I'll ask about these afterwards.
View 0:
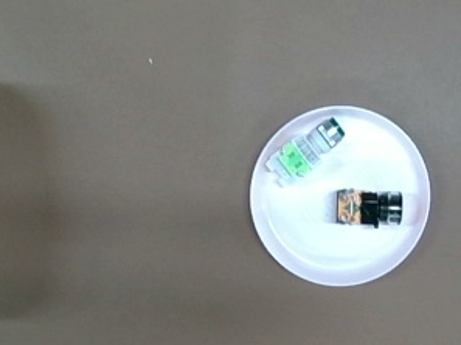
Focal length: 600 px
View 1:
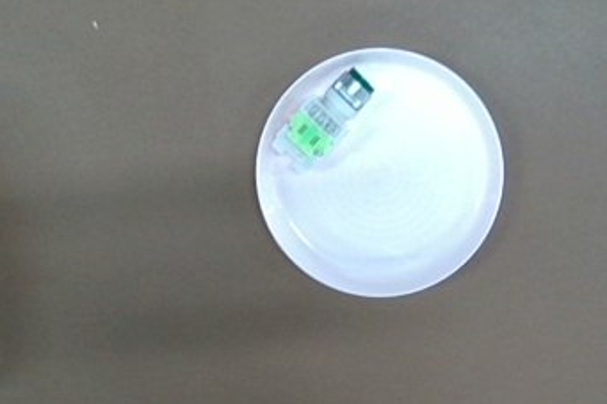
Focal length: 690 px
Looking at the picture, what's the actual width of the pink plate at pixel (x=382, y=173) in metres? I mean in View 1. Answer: 0.186 m
